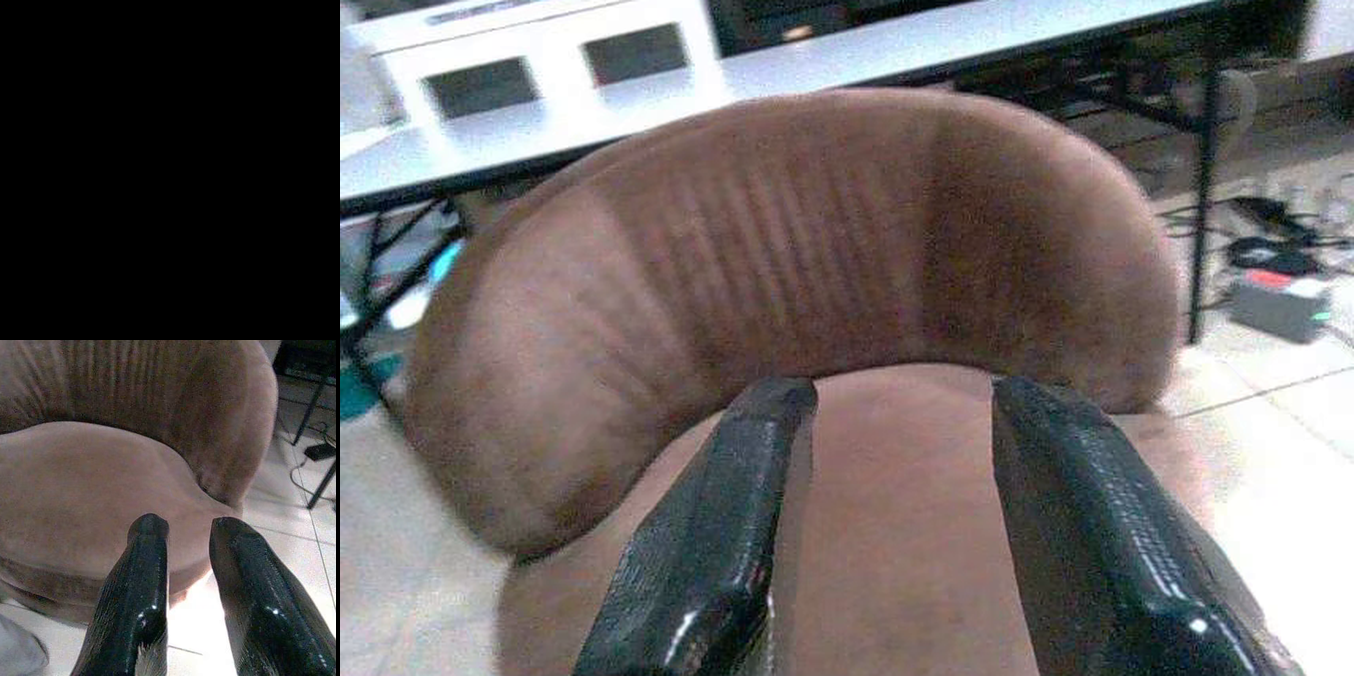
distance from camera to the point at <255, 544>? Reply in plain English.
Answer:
About 7.4 cm.
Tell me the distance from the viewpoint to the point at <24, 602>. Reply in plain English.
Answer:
Maybe 75.8 cm.
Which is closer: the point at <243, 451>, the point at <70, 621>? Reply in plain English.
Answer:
The point at <243, 451> is nearer.
